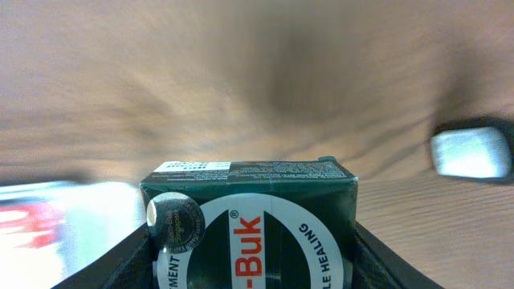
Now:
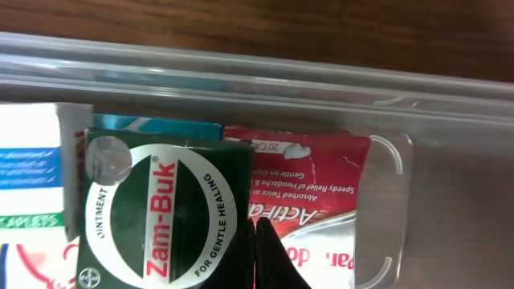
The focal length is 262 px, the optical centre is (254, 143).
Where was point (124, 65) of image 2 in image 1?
out of view
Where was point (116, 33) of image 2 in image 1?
out of view
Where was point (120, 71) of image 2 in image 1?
out of view
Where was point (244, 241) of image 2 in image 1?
on the gripper
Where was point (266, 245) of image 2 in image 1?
on the gripper
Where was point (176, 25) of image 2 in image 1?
out of view
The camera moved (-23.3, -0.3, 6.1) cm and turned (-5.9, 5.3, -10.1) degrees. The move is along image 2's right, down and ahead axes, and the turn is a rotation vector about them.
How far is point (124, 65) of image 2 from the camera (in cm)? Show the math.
Same point in image 1: out of view, so can't triangulate
Depth by eye ≈ 14.7 cm
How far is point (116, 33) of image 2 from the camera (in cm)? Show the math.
Same point in image 1: out of view, so can't triangulate
Depth by eye ≈ 14.4 cm
